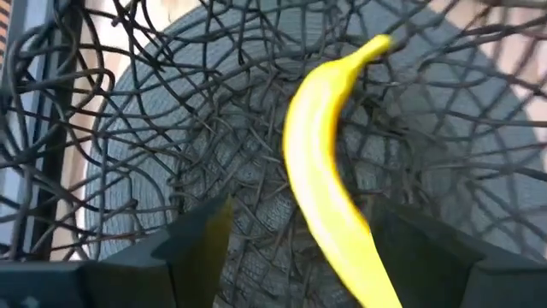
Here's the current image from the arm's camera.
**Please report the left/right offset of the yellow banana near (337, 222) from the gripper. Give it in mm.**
Approximately 27 millimetres right.

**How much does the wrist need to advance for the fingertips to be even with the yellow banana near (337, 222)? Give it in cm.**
About 4.7 centimetres, forward only.

